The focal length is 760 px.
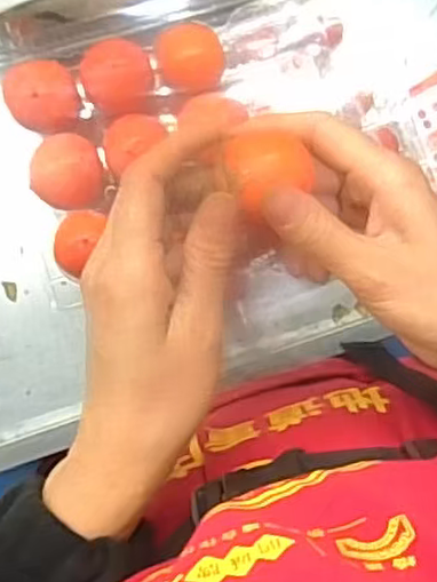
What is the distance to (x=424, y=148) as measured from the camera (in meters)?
0.584

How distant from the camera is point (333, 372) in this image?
0.492m

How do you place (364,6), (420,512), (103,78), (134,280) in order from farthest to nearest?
1. (364,6)
2. (103,78)
3. (134,280)
4. (420,512)

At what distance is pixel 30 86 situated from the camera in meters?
0.432

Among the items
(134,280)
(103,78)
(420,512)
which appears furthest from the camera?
(103,78)

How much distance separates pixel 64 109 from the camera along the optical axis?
17.36 inches

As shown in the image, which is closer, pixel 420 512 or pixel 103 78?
pixel 420 512

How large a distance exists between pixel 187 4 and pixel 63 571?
352 millimetres

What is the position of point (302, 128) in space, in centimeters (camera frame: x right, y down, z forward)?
(3.9, -7.3, 34.2)

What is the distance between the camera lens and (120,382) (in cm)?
31.9

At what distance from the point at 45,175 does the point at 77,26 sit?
0.371 feet

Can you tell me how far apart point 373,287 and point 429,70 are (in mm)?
338

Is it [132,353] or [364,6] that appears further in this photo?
[364,6]

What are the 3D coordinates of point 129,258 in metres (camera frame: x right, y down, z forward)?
(-0.036, -0.013, 0.316)

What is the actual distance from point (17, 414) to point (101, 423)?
266 mm

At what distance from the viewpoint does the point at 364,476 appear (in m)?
0.294

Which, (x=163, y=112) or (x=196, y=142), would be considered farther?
(x=163, y=112)

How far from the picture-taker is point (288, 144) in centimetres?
33.6

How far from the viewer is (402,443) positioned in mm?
375

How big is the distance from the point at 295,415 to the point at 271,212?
5.31 inches

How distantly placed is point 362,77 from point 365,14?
2.07 inches

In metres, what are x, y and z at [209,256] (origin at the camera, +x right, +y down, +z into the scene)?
(-0.003, -0.015, 0.327)

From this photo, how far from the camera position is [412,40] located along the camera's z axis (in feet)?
1.947
